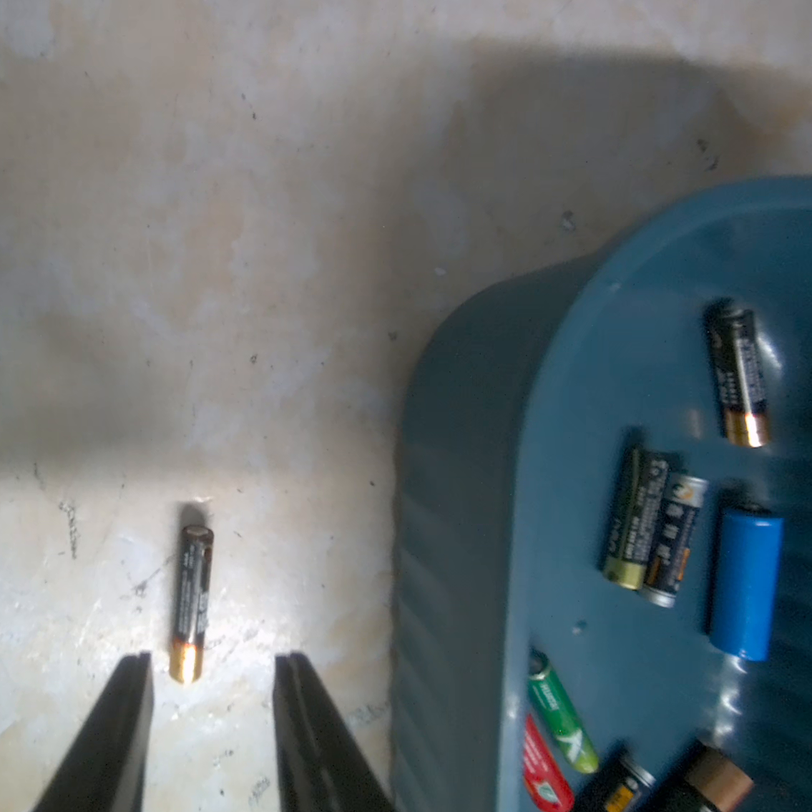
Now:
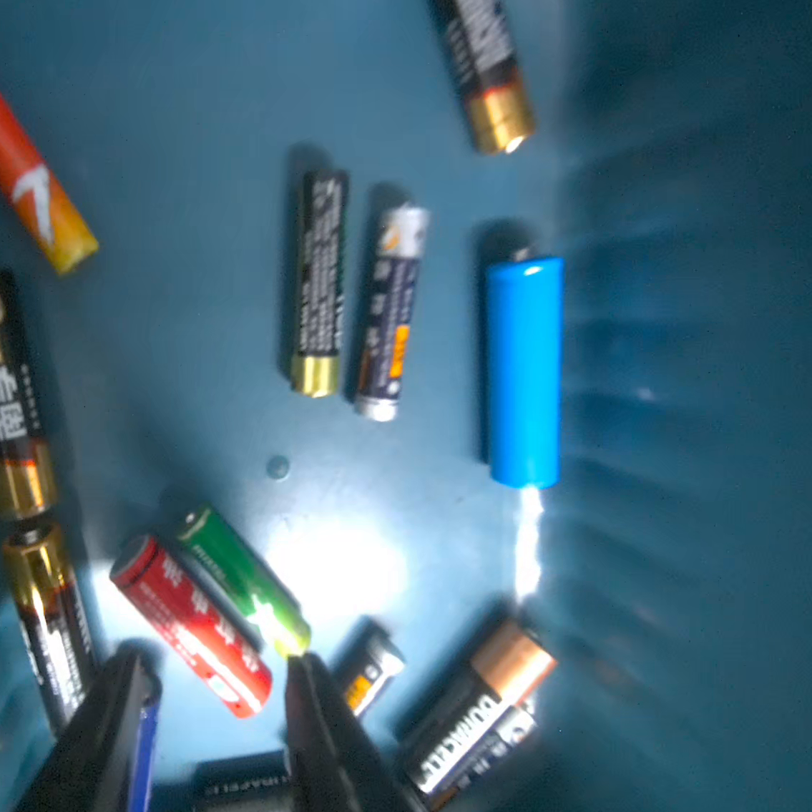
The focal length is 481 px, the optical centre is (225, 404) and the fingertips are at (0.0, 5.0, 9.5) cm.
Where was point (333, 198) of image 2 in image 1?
[663, 471]
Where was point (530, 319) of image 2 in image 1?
[759, 551]
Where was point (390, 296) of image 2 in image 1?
[682, 529]
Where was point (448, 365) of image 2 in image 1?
[692, 569]
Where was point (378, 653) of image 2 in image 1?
[633, 769]
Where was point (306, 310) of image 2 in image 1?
[634, 534]
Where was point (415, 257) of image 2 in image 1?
[698, 507]
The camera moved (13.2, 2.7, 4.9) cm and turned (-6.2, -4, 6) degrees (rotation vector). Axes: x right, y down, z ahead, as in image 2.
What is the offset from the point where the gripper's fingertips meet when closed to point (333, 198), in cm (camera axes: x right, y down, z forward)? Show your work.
Match in image 1: (663, 471)
Lens distortion: small
With the camera's turn undone = (663, 471) rotated by (6.2, 4, -6) degrees = (729, 371)
Parallax in x = 729 - 333 = 396 px
Pixels from centre = 729 - 225 = 504 px
Depth = (focal length * move right - pixels from centre * move ahead) / parallax = (481 * 13.2 - 504 * 4.9) / 396 = (6349.2 - 2469.6) / 396 = 3879.6 / 396 = 9.8 cm
Right of the camera ~ 2.2 cm
Down from the camera ~ -3.9 cm
From the fingertips = (right, down, depth) - fingertips = (2.2, -3.9, 9.8) - (0.0, 5.0, 9.5) = (2.2, -8.9, 0.3) cm
Between the fingers? no
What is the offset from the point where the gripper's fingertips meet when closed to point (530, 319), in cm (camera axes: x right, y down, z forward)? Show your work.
Match in image 1: (759, 551)
Lens distortion: small
With the camera's turn undone = (759, 551) rotated by (6.2, 4, -6) degrees = (838, 445)
Parallax in x = 838 - 530 = 308 px
Pixels from centre = 838 - 225 = 613 px
Depth = (focal length * move right - pixels from centre * move ahead) / parallax = (481 * 13.2 - 613 * 4.9) / 308 = (6349.2 - 3003.7) / 308 = 3345.5 / 308 = 10.9 cm
Right of the camera = (x - centre x) * depth / focal length = (530 - 225) * 10.9 / 481 = 6.9 cm
Down from the camera = (y - centre y) * depth / focal length = (319 - 404) * 10.9 / 481 = -1.9 cm
From the fingertips = (right, down, depth) - fingertips = (6.9, -1.9, 10.9) - (0.0, 5.0, 9.5) = (6.9, -6.9, 1.4) cm
Between the fingers? no
